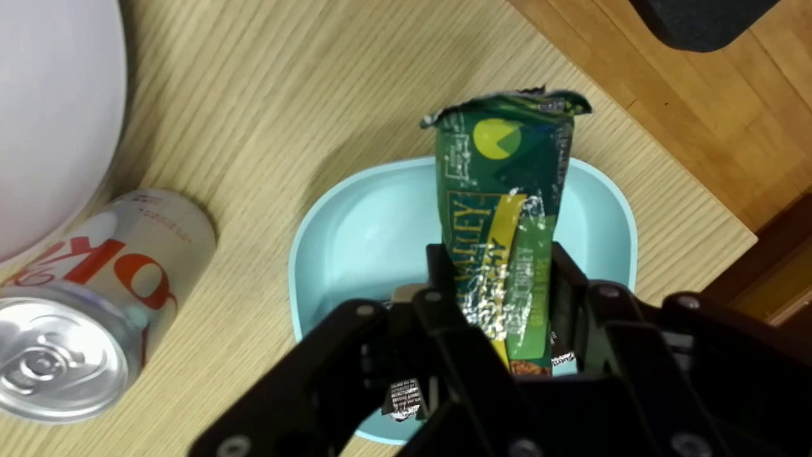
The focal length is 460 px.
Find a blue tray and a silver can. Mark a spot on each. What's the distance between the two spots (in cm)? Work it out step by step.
Blue tray: at (370, 224), depth ≈ 25.8 cm
Silver can: at (91, 300), depth ≈ 15.6 cm
Difference in the image plane ≈ 8.9 cm
Depth difference = 25.8 − 15.6 = 10.2 cm
Distance = √(difference in the image plane² + depth difference²) = √(8.9² + 10.2²) = 13.5 cm
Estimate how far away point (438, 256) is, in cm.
15.6
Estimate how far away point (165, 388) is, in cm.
29.6
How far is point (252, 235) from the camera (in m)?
0.258
